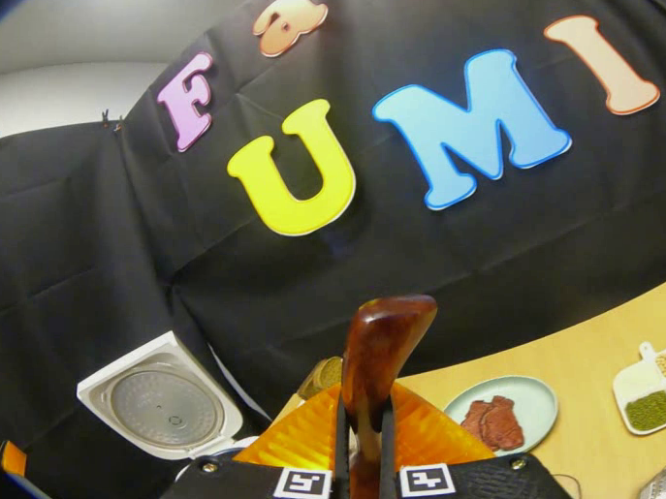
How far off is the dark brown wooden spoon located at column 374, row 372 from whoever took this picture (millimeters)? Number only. 98
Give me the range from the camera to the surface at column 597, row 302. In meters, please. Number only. 0.525
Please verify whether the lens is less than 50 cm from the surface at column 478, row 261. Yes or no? No
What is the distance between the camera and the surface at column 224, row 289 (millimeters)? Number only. 979
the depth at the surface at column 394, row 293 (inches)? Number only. 29.6
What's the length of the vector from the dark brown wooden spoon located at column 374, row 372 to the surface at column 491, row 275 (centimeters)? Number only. 63.7
